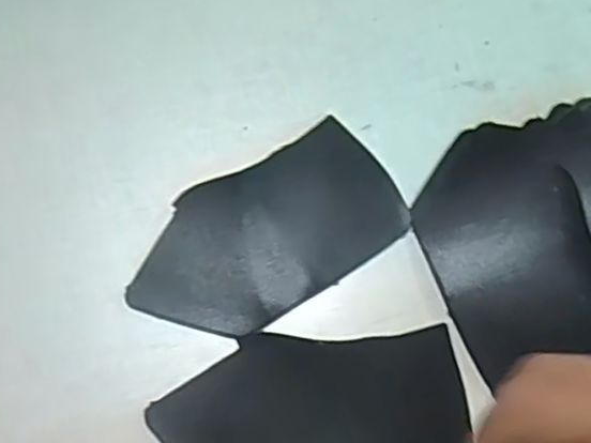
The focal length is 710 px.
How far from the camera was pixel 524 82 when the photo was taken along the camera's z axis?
1.216ft

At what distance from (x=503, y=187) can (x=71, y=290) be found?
0.675 ft

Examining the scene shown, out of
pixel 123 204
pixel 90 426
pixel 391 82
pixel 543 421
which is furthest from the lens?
pixel 391 82

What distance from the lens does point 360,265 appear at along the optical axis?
328 millimetres

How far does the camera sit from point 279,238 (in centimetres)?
32.9

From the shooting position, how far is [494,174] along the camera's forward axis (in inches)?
13.36

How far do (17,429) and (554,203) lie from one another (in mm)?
253

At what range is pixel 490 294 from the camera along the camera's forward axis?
12.56 inches

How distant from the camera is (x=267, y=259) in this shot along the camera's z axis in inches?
12.78

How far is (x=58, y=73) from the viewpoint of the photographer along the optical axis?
1.189ft

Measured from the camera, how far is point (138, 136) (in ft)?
1.144

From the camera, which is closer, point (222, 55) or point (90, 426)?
point (90, 426)

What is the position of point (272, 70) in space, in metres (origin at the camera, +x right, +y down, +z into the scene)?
(-0.012, -0.079, 0.369)

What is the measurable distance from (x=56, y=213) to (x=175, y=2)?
136 mm

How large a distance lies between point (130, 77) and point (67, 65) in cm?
3.4

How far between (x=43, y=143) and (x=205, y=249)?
0.100 m

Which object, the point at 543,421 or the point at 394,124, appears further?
the point at 394,124

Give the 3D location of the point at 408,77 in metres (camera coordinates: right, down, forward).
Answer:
(0.059, -0.075, 0.372)

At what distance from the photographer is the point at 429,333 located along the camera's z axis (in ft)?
1.022

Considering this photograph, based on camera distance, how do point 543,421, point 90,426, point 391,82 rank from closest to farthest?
point 543,421 → point 90,426 → point 391,82

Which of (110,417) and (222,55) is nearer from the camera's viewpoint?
(110,417)

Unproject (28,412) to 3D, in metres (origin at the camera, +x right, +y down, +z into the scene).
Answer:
(-0.113, 0.081, 0.292)

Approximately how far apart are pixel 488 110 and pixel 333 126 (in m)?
0.080
